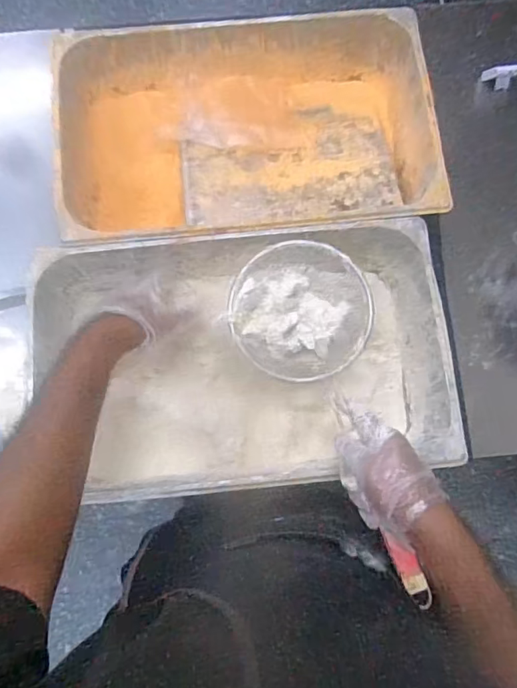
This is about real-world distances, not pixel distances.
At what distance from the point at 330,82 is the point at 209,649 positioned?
82.8cm

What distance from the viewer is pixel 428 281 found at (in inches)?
25.29

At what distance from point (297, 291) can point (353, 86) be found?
44.4 cm

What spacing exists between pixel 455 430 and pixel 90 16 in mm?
2137

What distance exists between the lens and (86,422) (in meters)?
0.49

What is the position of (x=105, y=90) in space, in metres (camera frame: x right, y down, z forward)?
(-0.248, -0.413, 0.807)

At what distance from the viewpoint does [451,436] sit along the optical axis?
1.956 ft

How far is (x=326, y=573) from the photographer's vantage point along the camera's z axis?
476mm

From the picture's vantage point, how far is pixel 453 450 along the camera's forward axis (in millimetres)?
590

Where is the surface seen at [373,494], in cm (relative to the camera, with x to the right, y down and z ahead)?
(11.7, 15.4, 50.7)

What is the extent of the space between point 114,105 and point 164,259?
11.87 inches

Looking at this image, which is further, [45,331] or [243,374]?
[243,374]

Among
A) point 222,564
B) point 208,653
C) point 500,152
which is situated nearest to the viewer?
point 208,653

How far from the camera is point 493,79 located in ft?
2.86

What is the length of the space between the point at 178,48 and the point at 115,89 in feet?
0.43

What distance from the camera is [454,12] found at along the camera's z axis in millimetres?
902

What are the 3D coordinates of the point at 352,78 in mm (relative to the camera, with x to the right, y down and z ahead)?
(157, -442, 825)

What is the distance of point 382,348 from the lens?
30.40 inches

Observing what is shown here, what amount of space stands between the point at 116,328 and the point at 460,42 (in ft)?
2.77

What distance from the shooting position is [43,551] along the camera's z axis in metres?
0.41

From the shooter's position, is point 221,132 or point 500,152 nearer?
point 221,132

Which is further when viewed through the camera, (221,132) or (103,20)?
(103,20)

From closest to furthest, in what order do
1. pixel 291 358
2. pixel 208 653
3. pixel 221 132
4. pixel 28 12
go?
pixel 208 653 → pixel 291 358 → pixel 221 132 → pixel 28 12
